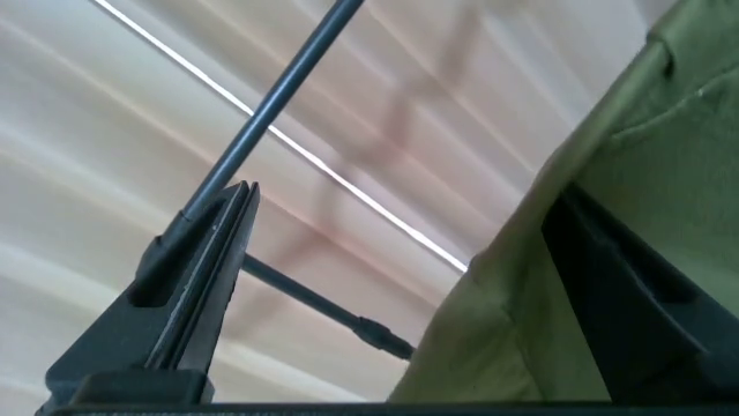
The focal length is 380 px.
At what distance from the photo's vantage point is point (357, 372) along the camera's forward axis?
2.932 ft

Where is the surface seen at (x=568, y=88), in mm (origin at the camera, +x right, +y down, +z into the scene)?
(408, -238, 762)

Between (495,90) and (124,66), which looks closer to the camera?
(124,66)

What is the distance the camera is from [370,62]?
2.071 ft

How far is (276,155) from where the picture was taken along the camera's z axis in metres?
0.63

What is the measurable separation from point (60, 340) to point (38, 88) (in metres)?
0.44

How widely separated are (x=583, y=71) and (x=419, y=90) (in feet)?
1.19

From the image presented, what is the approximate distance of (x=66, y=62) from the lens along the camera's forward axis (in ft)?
1.74

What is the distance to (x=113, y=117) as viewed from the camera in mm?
570

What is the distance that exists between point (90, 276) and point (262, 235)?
0.944ft

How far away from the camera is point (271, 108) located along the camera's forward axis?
0.38 meters

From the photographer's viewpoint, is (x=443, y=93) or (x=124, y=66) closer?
(x=124, y=66)

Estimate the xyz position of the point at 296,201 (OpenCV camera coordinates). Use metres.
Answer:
(-0.126, -0.010, 0.694)

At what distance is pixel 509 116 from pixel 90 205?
75.7 centimetres

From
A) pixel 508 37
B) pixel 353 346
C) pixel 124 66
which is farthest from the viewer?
pixel 353 346

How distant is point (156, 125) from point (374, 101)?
35.3 cm

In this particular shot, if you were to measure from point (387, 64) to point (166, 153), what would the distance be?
15.31 inches

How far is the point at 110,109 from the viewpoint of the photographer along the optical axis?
0.57 metres

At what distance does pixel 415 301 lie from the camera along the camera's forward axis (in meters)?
0.90

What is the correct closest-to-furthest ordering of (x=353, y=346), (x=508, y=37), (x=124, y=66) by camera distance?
(x=124, y=66) → (x=508, y=37) → (x=353, y=346)

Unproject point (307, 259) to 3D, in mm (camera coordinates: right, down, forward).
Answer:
(-113, 102, 747)

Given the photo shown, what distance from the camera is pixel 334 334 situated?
834 millimetres

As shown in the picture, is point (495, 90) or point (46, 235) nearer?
point (46, 235)
